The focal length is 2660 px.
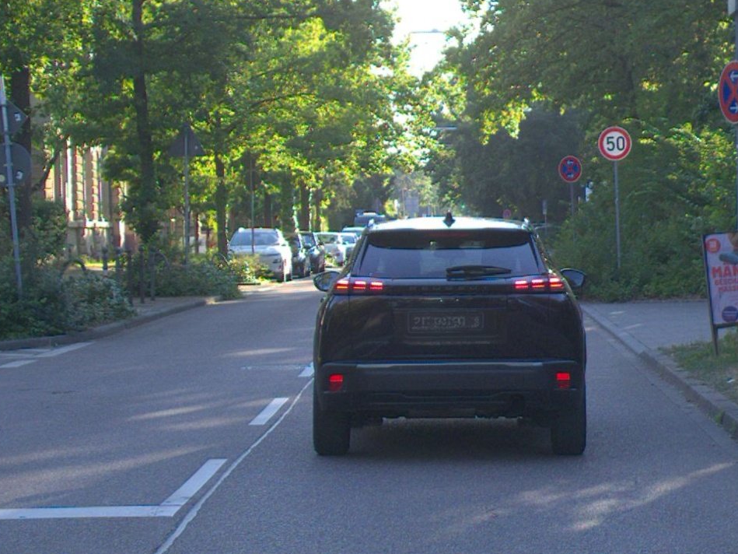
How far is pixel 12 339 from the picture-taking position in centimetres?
3229

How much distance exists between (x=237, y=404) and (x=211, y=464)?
5.64 metres

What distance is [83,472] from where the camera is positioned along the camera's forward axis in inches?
665

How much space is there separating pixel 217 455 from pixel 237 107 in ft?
146

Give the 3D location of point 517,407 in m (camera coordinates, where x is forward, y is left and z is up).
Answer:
(16.22, -0.90, -0.79)

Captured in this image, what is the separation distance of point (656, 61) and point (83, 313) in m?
23.4

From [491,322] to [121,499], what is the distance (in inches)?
104

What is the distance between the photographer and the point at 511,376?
1624 cm

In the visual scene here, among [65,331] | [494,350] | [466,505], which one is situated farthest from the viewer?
[65,331]

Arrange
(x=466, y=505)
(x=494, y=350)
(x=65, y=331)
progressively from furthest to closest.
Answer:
(x=65, y=331), (x=494, y=350), (x=466, y=505)

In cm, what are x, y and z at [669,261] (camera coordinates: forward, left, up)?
(4662, -527, 27)

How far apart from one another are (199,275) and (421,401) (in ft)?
129

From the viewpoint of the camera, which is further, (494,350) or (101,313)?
(101,313)

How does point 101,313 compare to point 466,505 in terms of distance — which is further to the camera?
point 101,313

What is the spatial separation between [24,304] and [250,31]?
22.4 metres

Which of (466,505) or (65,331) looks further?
(65,331)

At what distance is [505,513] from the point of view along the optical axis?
14.1 metres

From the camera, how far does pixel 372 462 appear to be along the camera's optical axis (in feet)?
56.2

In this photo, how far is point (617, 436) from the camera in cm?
1905

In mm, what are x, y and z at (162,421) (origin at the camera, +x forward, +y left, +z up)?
(21119, 1624, -1129)

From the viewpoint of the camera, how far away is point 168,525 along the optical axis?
1364 cm

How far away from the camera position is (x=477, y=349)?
53.4 ft

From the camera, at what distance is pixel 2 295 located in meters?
34.9
